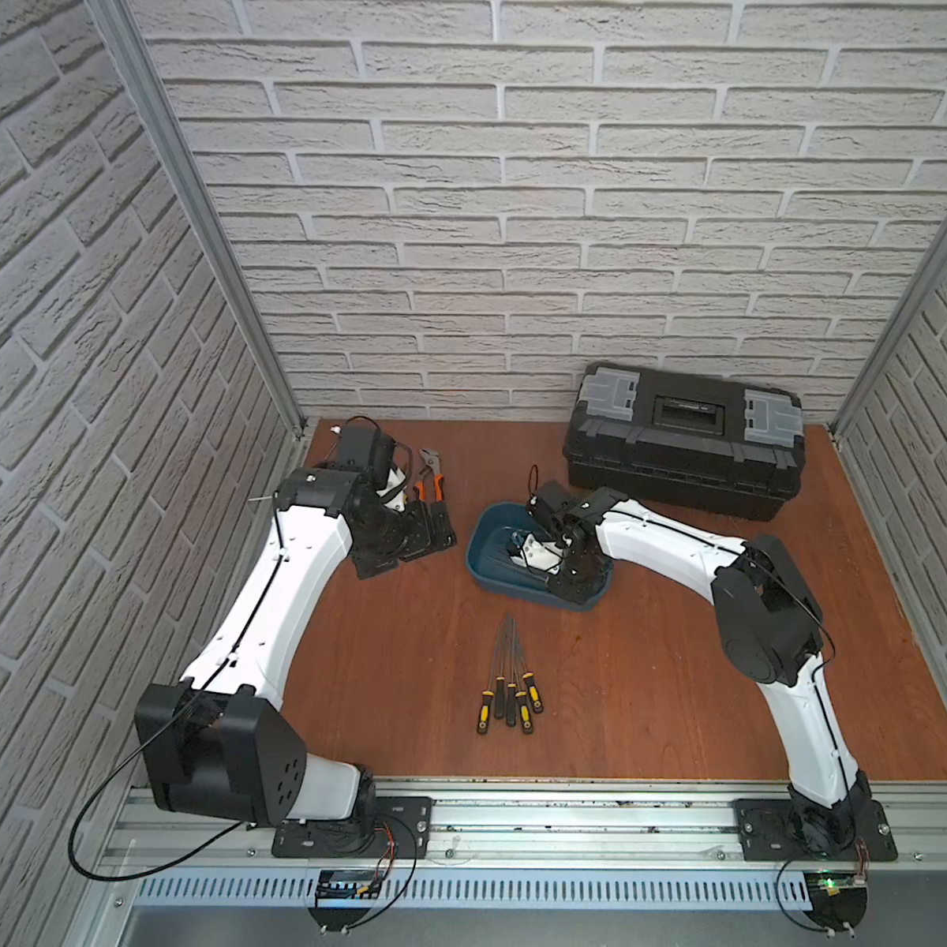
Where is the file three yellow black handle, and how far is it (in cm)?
(510, 691), 86.7 cm
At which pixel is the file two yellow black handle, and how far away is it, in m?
(499, 683), 0.872 m
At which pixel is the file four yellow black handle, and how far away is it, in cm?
(526, 718), 83.7 cm
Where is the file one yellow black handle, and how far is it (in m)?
(484, 714), 0.841 m
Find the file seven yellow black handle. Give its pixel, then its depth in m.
(567, 588), 0.860 m
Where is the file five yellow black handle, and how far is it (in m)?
(534, 698), 0.856 m
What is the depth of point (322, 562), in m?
0.518
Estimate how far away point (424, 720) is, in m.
0.847
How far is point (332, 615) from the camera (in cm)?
95.3
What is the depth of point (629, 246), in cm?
96.3
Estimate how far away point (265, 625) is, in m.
0.454
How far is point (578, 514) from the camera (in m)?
0.717
